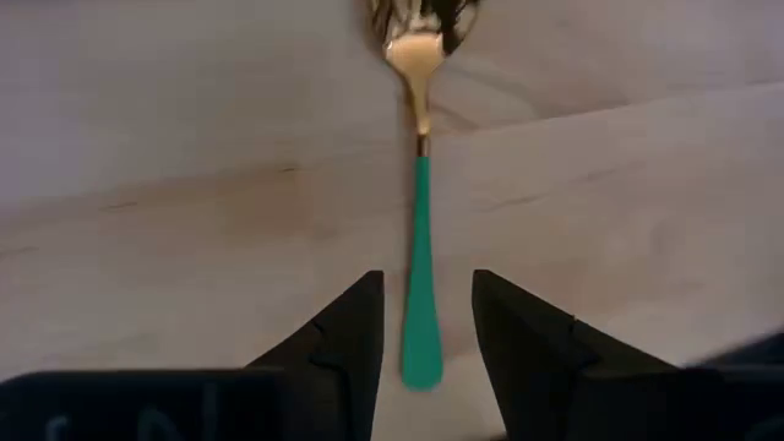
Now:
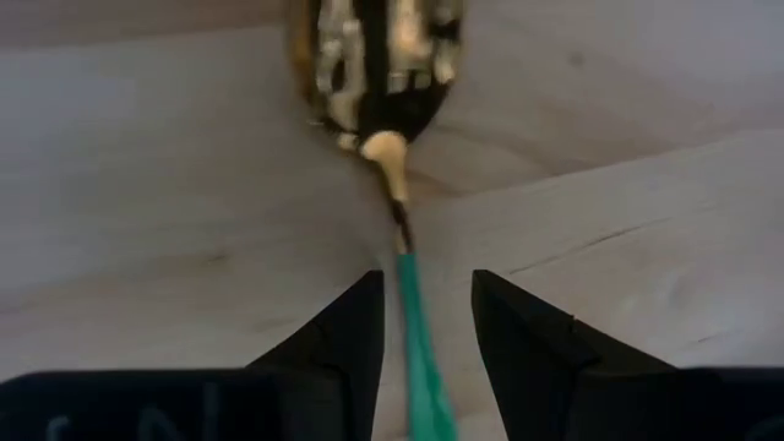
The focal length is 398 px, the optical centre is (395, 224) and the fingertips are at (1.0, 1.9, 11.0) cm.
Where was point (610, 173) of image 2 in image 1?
[590, 120]
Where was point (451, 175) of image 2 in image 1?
[466, 110]
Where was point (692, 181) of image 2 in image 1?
[655, 135]
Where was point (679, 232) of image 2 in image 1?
[649, 179]
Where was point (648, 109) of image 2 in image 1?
[614, 70]
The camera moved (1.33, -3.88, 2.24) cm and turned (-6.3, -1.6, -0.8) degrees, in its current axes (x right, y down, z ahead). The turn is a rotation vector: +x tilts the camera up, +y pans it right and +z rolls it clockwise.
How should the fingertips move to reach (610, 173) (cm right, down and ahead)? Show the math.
Same point in image 1: (590, 120)
Lens distortion: small
Corrected for the turn = (590, 120) rotated by (6.3, 1.6, 0.8) degrees = (613, 73)
Shift in y = 73 − 173 = -100 px
Pixels from centre = 73 − 224 = -151 px
Depth = (focal length × move down − pixels from centre × move ahead) / shift = (398 × (-3.88) − (-151) × 2.24) / (-100) = (-1544.24 − (-338.24)) / (-100) = -1206 / (-100) = 12.1 cm
Right of the camera = (x − centre x) × depth / focal length = (610 − 395) × 12.1 / 398 = 6.5 cm
Down from the camera = (y − centre y) × depth / focal length = (173 − 224) × 12.1 / 398 = -1.6 cm
Offset = (right, down, depth) − fingertips = (6.5, -1.6, 12.1) − (1.0, 1.9, 11.0) = (5.5, -3.5, 1.1) cm
Would the fingertips close on that exact spot? no
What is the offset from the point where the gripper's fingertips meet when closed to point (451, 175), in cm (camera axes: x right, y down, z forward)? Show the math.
Same point in image 1: (466, 110)
Lens distortion: small
Corrected for the turn = (466, 110) rotated by (6.3, 1.6, 0.8) degrees = (483, 61)
Shift in y = 61 − 175 = -114 px
Pixels from centre = 61 − 224 = -163 px
Depth = (focal length × move down − pixels from centre × move ahead) / shift = (398 × (-3.88) − (-163) × 2.24) / (-114) = (-1544.24 − (-365.12)) / (-114) = -1179.12 / (-114) = 10.3 cm
Right of the camera = (x − centre x) × depth / focal length = (451 − 395) × 10.3 / 398 = 1.4 cm
Down from the camera = (y − centre y) × depth / focal length = (175 − 224) × 10.3 / 398 = -1.3 cm
Offset = (right, down, depth) − fingertips = (1.4, -1.3, 10.3) − (1.0, 1.9, 11.0) = (0.4, -3.2, -0.7) cm
Would the fingertips close on that exact spot? no
